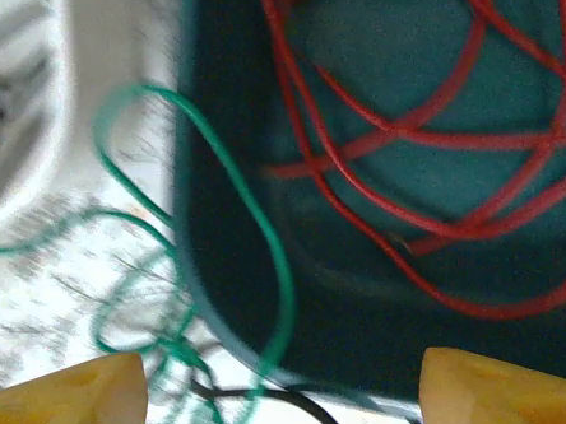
Pixel x=522, y=77 is how far from pixel x=253, y=52?
A. 181 millimeters
B. 94 millimeters
C. 49 millimeters
D. 25 millimeters
B
Estimate depth: pixel x=193, y=260.
A. 76 millimeters
B. 140 millimeters
C. 478 millimeters
D. 259 millimeters
B
Please give distance of pixel x=360, y=276 from pixel x=138, y=385.
A. 70 millimeters
B. 42 millimeters
C. 25 millimeters
D. 116 millimeters
D
Camera distance of pixel x=522, y=77?
A. 171 millimeters
B. 81 millimeters
A
How far is pixel x=138, y=385 from me, looking through this camera?
A. 90 millimeters
B. 46 millimeters
C. 178 millimeters
A
What's the distance from my viewpoint to pixel x=524, y=304?
A. 92 millimeters
B. 173 millimeters
C. 325 millimeters
D. 610 millimeters
B
Work out how far pixel x=223, y=310 is from pixel x=193, y=260.
A. 17 millimeters
B. 27 millimeters
A
What's the camera depth reading for pixel x=253, y=52?
A. 171 millimeters
B. 112 millimeters
A
